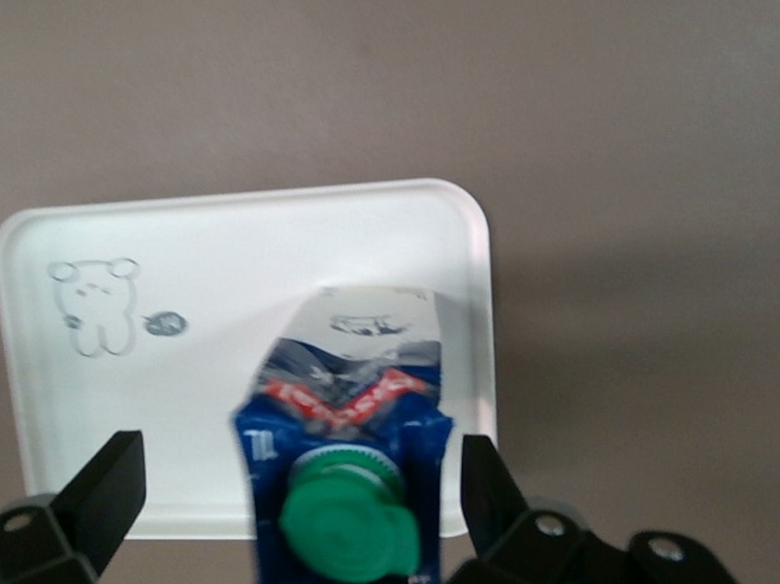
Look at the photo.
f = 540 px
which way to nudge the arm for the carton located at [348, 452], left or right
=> right
